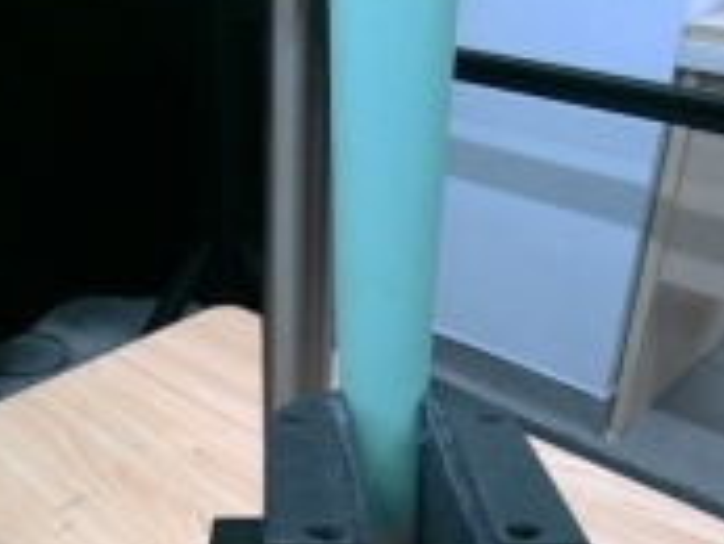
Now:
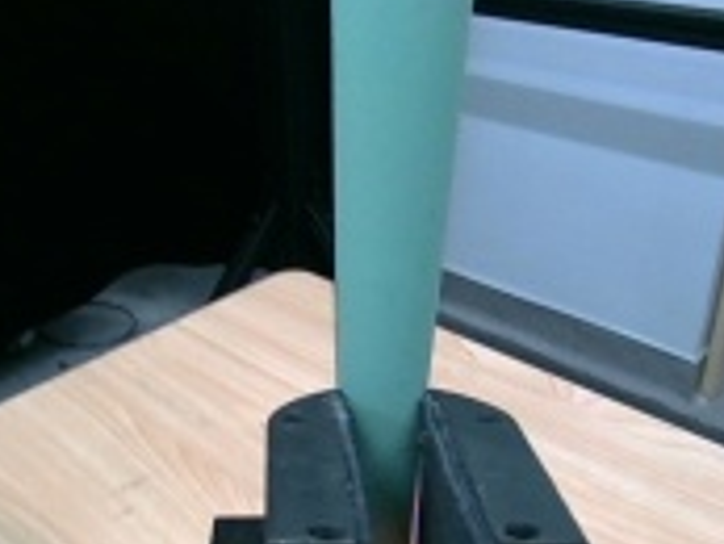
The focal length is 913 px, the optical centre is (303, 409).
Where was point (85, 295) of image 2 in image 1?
[27, 323]
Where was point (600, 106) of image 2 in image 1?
[518, 157]
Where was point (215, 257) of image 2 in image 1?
[149, 290]
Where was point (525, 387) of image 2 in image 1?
hidden
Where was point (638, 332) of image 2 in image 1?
[552, 370]
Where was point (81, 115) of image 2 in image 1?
[19, 147]
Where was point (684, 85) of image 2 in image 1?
[594, 141]
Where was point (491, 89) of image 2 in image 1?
hidden
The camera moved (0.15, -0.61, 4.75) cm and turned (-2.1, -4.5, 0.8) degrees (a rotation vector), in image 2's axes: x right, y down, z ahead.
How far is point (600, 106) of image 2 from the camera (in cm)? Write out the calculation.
Same point in image 1: (518, 157)
Lens distortion: small
With the camera's turn undone = (518, 157) rotated by (2.1, 4.5, -0.8) degrees = (594, 111)
Disparity in x = 594 - 600 = -6 px, too small to triangulate
Depth by eye ≈ 154.7 cm
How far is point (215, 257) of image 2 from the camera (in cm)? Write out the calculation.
Same point in image 1: (149, 290)
Lens distortion: small
With the camera's turn undone = (149, 290) rotated by (2.1, 4.5, -0.8) degrees = (219, 259)
Disparity in x = 219 - 215 = 4 px, too small to triangulate
Depth by eye ≈ 203.0 cm
